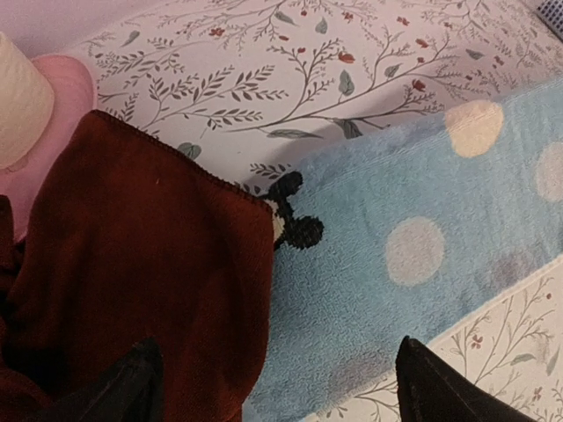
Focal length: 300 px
- Suppose a robot must pull the maroon towel near (x=145, y=248), not push it, so it ends up further off-centre in the image. Which side of the maroon towel near (x=145, y=248) should the gripper hold, left or right?
a. right b. left
- b
- To retreat from the maroon towel near (x=145, y=248), should a gripper at the image's centre head left or right in the picture?
a. right b. left
- a
